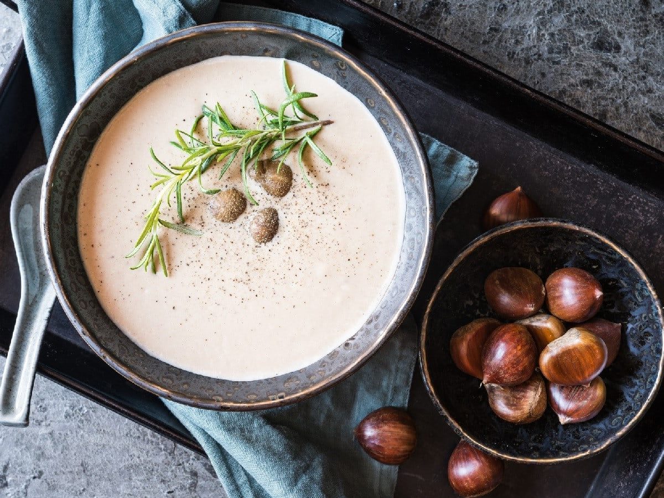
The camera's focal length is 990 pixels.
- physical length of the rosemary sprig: 0.112 m
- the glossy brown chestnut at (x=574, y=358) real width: 0.033 m
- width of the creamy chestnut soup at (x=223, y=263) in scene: 0.152 m
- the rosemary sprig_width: 0.048 m
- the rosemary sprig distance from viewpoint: 0.452 m
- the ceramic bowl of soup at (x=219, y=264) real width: 0.182 m
